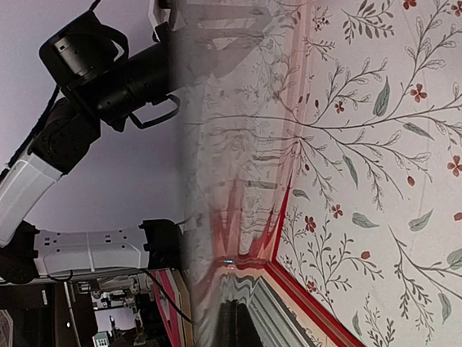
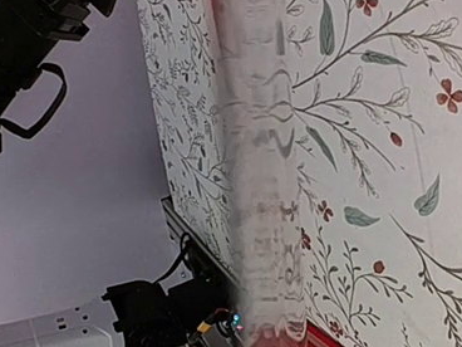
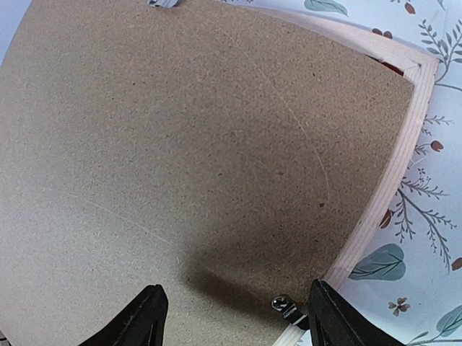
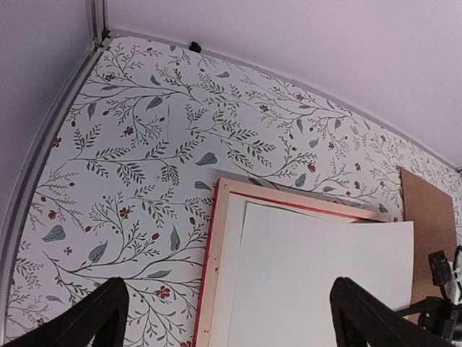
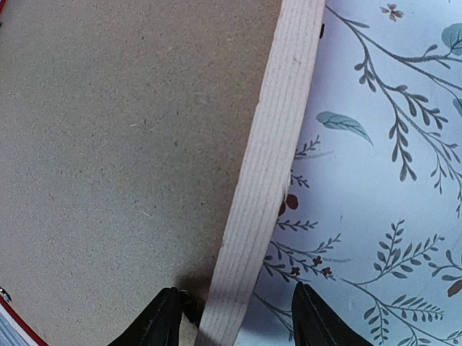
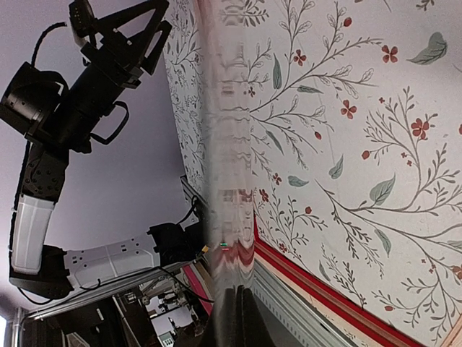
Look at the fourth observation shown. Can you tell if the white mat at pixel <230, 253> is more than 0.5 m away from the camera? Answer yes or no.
no

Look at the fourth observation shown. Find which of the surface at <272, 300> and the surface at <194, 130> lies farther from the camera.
The surface at <194, 130> sits farther back.

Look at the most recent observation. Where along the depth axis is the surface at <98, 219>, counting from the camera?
Somewhere near 0.619 m.

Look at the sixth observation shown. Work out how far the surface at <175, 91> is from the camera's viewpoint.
Its depth is about 0.511 m.

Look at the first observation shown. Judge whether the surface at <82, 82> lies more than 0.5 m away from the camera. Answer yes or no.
no

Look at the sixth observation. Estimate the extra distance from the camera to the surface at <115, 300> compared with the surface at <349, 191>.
The surface at <115, 300> is 0.673 m farther back.

